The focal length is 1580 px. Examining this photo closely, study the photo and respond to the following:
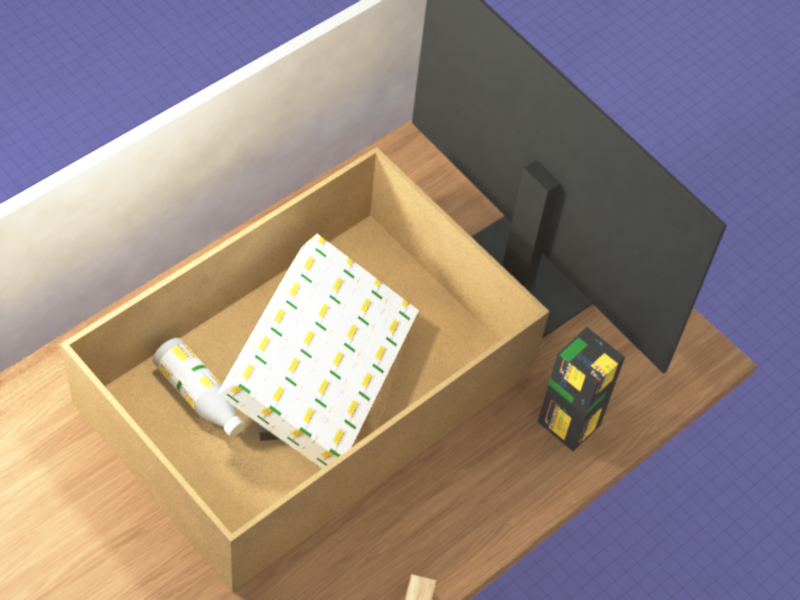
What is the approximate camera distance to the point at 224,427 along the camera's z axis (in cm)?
237.6

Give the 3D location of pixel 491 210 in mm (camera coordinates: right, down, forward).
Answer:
(155, -152, 2686)

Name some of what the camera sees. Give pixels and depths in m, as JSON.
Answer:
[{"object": "monitor", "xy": [562, 182], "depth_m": 2.366}, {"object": "box", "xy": [580, 388], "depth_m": 2.306}]

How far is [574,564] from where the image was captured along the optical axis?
10.626ft

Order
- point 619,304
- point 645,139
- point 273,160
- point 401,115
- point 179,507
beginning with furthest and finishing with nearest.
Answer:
point 645,139
point 401,115
point 273,160
point 619,304
point 179,507

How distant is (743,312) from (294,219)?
1.490 metres

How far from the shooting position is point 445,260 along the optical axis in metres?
2.531

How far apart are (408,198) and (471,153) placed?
0.422 ft

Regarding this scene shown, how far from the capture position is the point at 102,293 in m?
2.661

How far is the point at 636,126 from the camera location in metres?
3.911

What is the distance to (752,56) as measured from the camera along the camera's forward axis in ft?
13.359

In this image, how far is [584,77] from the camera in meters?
3.989

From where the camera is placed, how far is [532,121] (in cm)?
234.7

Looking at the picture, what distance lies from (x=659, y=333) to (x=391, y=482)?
18.12 inches

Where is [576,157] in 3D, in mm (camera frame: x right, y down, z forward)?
(257, -207, 2301)

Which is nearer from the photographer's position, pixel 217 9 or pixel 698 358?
pixel 698 358

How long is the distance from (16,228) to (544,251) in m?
0.818

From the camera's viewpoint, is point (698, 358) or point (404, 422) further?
point (698, 358)
